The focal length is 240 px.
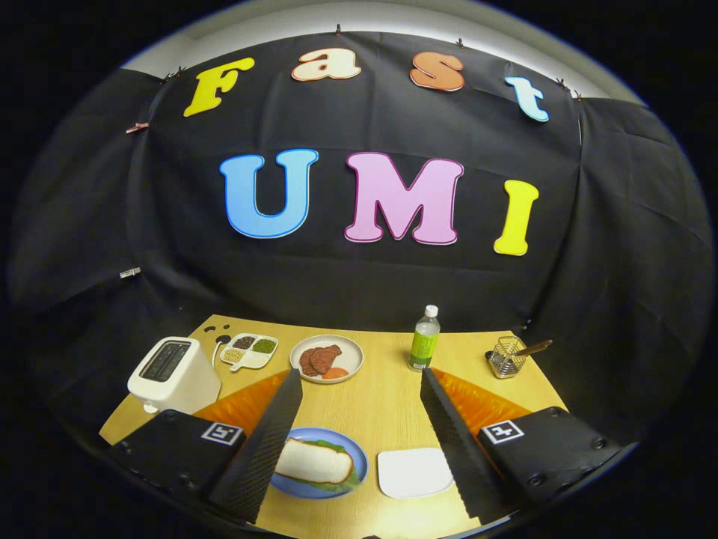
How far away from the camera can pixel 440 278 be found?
0.772 metres

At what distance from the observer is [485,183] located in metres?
0.649

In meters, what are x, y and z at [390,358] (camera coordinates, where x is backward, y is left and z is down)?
(-0.654, -0.090, 0.292)

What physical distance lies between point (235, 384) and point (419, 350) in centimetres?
48.9

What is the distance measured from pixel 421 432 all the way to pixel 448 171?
784mm

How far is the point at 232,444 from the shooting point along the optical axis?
5.7 cm

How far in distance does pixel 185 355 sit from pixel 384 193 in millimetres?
699

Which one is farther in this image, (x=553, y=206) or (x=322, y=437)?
(x=553, y=206)

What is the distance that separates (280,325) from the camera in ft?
2.663

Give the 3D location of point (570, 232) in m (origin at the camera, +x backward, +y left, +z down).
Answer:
(-0.670, -0.807, -0.176)

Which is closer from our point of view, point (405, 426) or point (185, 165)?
point (405, 426)

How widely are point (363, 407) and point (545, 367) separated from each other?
0.794 metres

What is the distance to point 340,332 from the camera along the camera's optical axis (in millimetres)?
794

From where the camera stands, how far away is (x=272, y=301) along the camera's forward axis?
838mm

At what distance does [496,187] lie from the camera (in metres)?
0.652

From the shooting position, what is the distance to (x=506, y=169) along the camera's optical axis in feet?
2.050

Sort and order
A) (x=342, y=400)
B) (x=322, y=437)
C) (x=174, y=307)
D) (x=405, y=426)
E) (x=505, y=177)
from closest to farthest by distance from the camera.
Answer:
(x=322, y=437) < (x=405, y=426) < (x=342, y=400) < (x=505, y=177) < (x=174, y=307)
